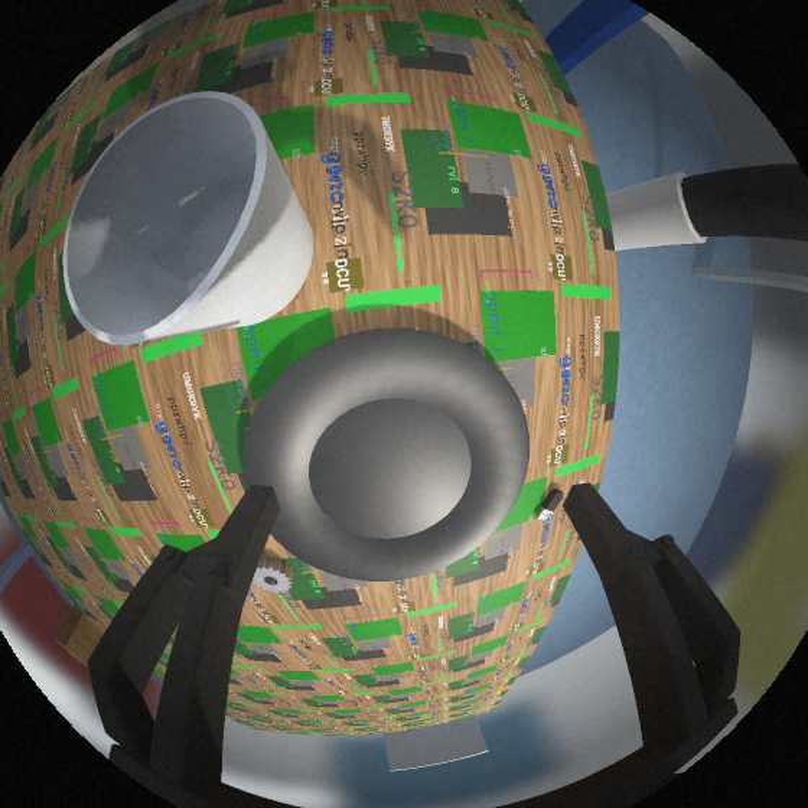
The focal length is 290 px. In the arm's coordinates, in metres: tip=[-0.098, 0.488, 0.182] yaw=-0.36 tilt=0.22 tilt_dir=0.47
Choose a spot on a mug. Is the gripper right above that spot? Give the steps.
Mug: at (185, 225)
Going straight down, the gripper lands at: (390, 407)
Gap right in the picture: about -0.127 m
Gap up in the picture: about 0.119 m
Picture right, in the arm's axes = (cos(yaw), sin(yaw)) = (cos(-0.36), sin(-0.36)) = (0.936, -0.352)
Picture up, in the arm's axes = (-sin(yaw), cos(yaw)) = (0.352, 0.936)
Move = gap right * picture right + gap up * picture up = -0.127 * (0.936, -0.352) + 0.119 * (0.352, 0.936) = (-0.077, 0.156) m
New position = tip + move = (-0.098, 0.488) + (-0.077, 0.156) = (-0.175, 0.644) m
Distance to move = sqrt((-0.077)^2 + 0.156^2) = 0.174 m
Lined up (within 0.02 m)? 0.174 >= 0.02, so no
